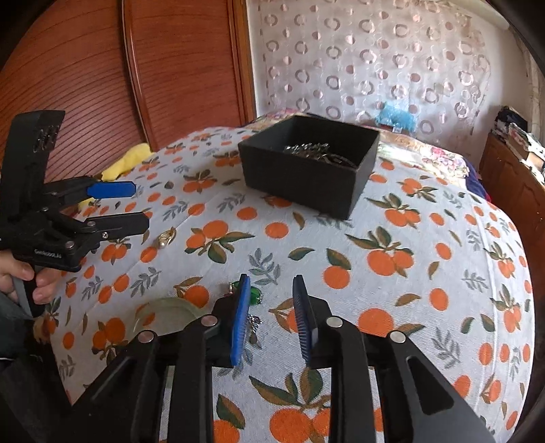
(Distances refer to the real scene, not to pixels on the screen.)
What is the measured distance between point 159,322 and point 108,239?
7.4 centimetres

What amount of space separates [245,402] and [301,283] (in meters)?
0.084

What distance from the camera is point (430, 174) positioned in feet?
0.794

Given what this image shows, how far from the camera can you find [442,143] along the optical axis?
1.314 metres

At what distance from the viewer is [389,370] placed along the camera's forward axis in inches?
2.11

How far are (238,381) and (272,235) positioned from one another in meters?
0.124

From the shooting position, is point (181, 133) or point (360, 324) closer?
point (360, 324)

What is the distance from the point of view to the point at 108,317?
0.444ft

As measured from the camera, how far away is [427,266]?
0.479ft

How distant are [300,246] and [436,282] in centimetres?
12.7

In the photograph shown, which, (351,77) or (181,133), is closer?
(181,133)

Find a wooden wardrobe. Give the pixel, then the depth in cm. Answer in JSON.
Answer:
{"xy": [153, 68], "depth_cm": 60.9}

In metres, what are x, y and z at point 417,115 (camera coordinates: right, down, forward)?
(1.321, -1.038, 1.345)

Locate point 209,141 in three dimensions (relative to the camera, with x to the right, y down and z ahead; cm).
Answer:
(-12.2, -17.4, 37.7)

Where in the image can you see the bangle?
[163,311]

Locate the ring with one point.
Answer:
(166, 235)

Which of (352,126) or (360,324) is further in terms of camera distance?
(352,126)

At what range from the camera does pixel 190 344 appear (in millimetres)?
61

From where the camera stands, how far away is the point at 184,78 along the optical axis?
78.4 centimetres

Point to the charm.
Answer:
(253,294)

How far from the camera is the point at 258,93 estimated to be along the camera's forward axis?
198.2 cm

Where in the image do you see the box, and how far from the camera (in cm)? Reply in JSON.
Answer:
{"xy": [306, 173], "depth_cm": 18.3}
